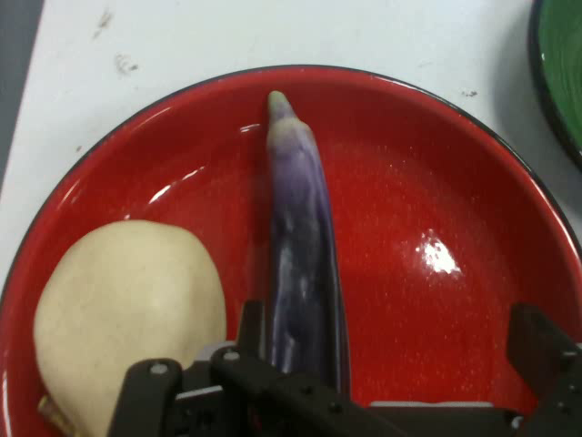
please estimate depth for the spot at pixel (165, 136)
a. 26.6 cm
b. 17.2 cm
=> a. 26.6 cm
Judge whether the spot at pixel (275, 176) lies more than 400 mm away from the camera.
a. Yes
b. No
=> b. No
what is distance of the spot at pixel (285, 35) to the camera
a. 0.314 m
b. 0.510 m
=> a. 0.314 m
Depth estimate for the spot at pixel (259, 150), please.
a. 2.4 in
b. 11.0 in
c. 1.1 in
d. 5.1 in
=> b. 11.0 in
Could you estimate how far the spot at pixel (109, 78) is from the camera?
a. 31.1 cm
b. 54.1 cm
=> a. 31.1 cm
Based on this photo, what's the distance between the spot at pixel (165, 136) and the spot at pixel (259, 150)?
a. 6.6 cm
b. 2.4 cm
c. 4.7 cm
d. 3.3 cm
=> c. 4.7 cm
